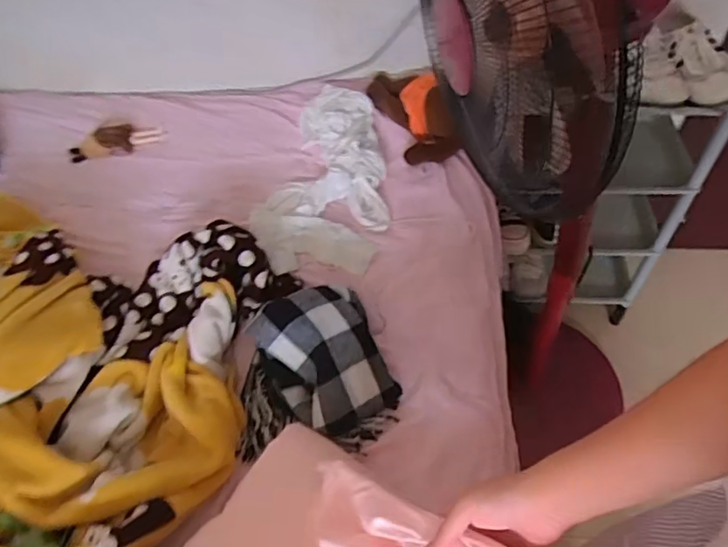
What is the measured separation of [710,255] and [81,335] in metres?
1.624

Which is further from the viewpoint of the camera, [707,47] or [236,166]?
[236,166]

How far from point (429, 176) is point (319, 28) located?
1.570 feet

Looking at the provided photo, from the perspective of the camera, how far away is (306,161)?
1.253 m

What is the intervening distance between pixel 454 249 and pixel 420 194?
14.5 cm

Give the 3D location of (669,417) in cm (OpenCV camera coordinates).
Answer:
(21.5, 10.1, 41.2)

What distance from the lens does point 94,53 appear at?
148.1 centimetres

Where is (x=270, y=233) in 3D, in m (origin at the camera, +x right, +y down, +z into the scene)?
(-0.179, -0.076, 1.117)

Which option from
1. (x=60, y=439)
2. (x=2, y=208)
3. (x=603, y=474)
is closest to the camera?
(x=603, y=474)

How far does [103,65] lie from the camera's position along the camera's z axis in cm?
151.7

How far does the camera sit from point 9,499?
2.391ft

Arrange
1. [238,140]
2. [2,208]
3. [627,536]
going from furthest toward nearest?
[238,140] → [2,208] → [627,536]

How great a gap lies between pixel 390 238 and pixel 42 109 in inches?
35.86

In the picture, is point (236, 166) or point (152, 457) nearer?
point (152, 457)

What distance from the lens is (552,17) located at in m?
0.684

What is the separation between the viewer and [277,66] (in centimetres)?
152.5

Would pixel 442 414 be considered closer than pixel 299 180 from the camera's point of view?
Yes

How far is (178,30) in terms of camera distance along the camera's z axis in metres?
1.411

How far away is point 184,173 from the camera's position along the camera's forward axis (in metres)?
1.282

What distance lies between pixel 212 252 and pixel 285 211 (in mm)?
196

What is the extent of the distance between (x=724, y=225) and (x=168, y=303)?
1476 mm

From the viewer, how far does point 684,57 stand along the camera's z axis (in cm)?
103.3

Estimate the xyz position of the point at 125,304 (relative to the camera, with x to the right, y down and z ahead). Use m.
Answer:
(-0.413, 0.054, 1.015)
